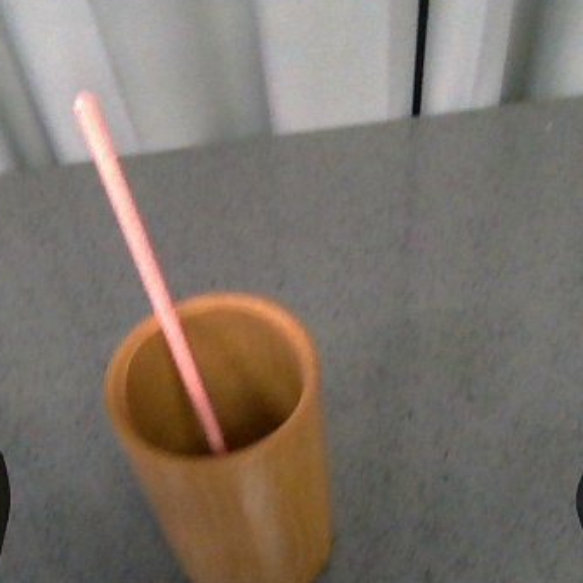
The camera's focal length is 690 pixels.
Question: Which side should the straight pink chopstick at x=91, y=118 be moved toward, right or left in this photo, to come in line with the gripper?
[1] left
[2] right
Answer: [2] right

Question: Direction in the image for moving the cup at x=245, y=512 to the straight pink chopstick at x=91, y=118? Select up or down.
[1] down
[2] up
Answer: [2] up

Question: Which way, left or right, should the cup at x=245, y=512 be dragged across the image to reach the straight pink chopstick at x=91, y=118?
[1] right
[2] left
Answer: [2] left

